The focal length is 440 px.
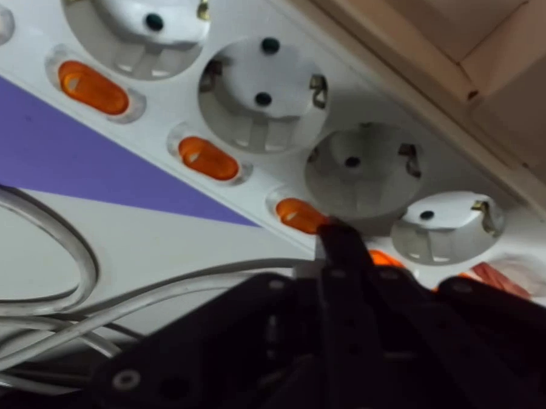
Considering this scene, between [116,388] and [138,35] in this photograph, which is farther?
[138,35]

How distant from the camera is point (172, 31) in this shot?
134 mm

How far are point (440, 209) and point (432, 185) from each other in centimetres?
2.2

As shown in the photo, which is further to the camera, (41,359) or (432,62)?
(41,359)

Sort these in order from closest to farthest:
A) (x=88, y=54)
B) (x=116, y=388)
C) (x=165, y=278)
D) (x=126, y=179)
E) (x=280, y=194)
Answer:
1. (x=116, y=388)
2. (x=88, y=54)
3. (x=280, y=194)
4. (x=126, y=179)
5. (x=165, y=278)

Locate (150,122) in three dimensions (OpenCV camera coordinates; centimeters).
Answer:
(-4.0, -2.7, 14.2)

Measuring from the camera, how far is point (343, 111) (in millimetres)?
134

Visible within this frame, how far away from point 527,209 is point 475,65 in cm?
5.3

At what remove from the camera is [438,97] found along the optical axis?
14.2 centimetres

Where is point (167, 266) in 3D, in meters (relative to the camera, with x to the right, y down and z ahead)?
(-0.060, 0.035, 0.249)

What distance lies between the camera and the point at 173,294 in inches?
10.15

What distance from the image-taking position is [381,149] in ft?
0.53

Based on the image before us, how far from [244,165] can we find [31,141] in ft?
0.36

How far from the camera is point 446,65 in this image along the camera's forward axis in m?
0.15

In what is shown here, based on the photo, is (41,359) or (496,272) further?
(41,359)

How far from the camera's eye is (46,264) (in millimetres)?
255

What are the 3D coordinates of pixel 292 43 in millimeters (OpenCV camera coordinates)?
(5, -43, 120)

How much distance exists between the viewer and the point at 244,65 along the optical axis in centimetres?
14.0

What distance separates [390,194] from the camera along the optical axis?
6.38 inches

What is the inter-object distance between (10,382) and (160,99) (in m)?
0.32

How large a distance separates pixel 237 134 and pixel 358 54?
4.6cm

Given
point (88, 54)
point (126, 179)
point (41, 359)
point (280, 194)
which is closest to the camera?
point (88, 54)

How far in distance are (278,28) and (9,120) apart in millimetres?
138
